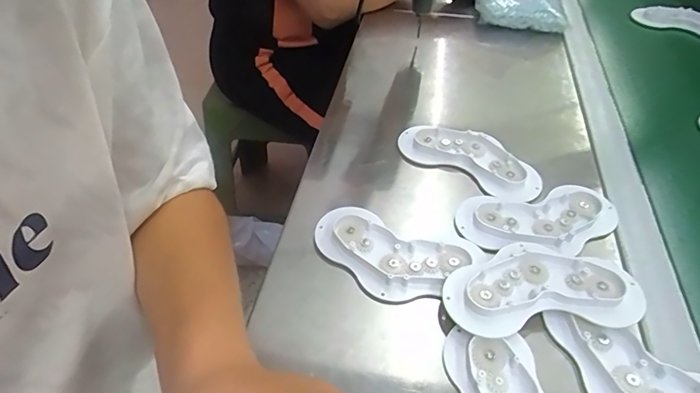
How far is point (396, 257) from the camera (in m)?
0.377
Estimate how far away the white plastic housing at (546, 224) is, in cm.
41.6
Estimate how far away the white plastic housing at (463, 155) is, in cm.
47.6
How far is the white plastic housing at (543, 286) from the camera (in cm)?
35.5
